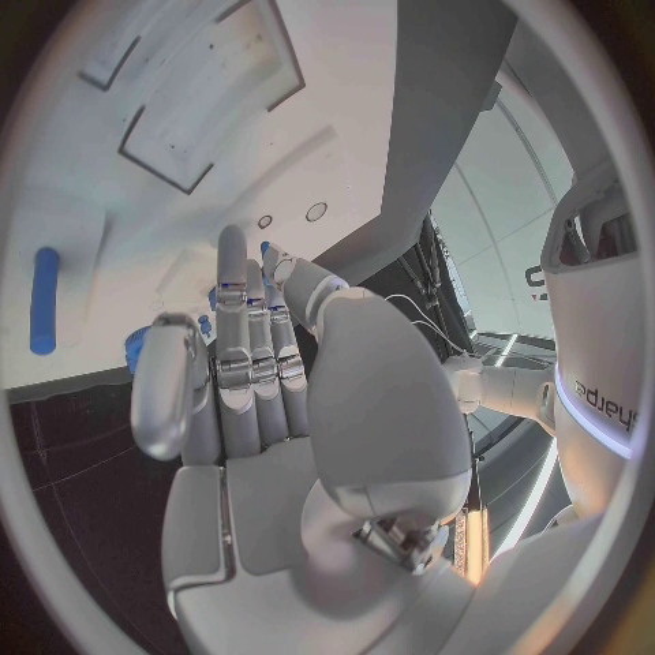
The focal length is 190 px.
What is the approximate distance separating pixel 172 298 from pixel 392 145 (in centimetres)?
23.5

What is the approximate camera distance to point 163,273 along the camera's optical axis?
11.2cm

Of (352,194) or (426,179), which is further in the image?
(426,179)

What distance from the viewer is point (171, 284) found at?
0.127m

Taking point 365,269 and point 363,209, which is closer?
point 363,209

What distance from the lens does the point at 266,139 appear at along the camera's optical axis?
7.9 centimetres

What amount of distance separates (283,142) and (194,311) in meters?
0.175

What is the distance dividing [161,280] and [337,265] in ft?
0.982

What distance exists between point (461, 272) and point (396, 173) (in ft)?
9.552

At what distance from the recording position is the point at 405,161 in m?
0.158

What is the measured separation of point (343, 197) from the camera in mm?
165

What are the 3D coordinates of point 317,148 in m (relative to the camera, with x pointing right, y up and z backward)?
(-0.002, 0.096, -0.101)

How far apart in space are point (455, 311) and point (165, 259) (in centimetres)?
168.9

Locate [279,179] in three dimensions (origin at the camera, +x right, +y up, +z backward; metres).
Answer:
(-0.028, 0.080, -0.108)

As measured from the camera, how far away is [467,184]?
140.8cm

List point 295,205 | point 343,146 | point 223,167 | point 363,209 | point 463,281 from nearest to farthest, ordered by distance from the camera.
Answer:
point 223,167 < point 343,146 < point 295,205 < point 363,209 < point 463,281

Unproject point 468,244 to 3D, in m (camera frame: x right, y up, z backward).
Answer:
(1.944, 0.866, -1.858)

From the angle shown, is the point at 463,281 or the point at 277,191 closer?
the point at 277,191

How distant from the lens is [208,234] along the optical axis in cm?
11.2

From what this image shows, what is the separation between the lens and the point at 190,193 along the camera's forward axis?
0.212 ft

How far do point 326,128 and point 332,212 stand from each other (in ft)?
0.288

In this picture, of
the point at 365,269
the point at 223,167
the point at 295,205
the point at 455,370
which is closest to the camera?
the point at 223,167

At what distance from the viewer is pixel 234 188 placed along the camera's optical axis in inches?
3.75
